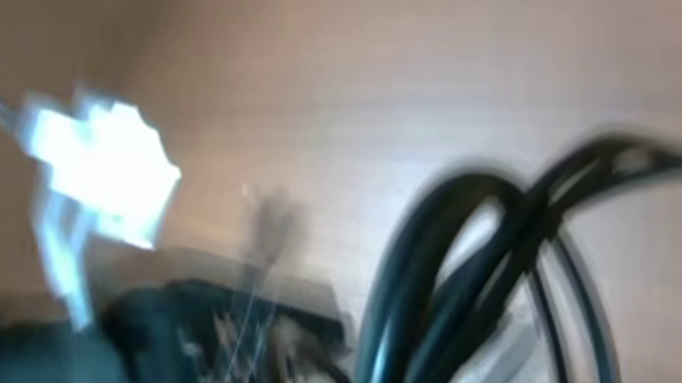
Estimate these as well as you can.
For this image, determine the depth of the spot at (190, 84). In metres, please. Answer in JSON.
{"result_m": 0.752}
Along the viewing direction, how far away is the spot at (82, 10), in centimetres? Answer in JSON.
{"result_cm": 90.5}
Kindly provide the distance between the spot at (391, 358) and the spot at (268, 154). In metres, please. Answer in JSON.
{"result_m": 0.537}
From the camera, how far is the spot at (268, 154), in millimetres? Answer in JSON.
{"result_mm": 608}
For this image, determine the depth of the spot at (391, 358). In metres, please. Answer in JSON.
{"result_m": 0.079}
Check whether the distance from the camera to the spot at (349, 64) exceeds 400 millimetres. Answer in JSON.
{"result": true}
